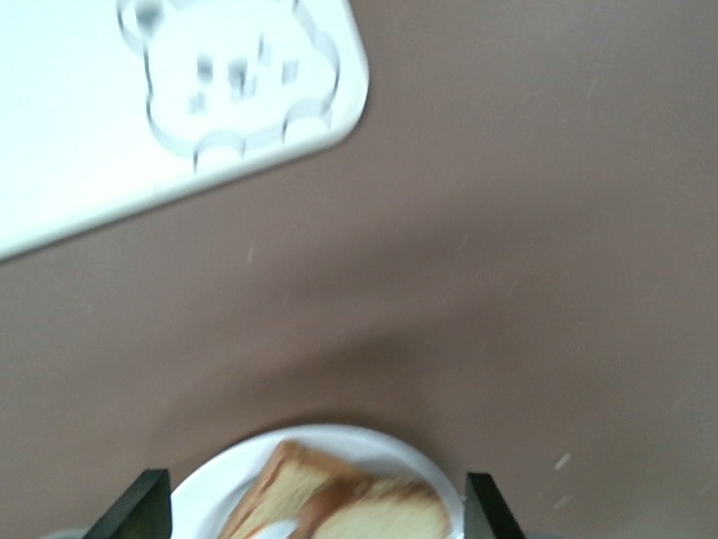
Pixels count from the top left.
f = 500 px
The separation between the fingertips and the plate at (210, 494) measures 180 millimetres.
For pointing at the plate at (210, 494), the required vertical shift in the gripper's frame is down.
